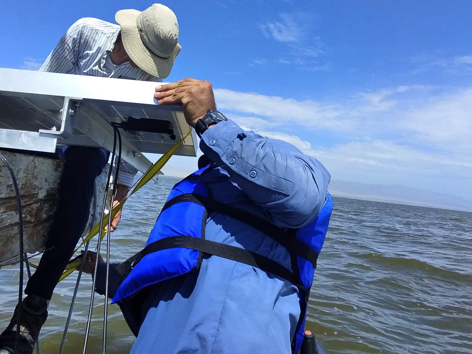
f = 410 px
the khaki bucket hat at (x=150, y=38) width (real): 0.27 m.
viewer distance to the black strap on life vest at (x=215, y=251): 0.91 m.
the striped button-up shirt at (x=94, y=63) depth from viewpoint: 1.51 m.
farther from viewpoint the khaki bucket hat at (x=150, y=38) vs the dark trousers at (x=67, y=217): The khaki bucket hat.
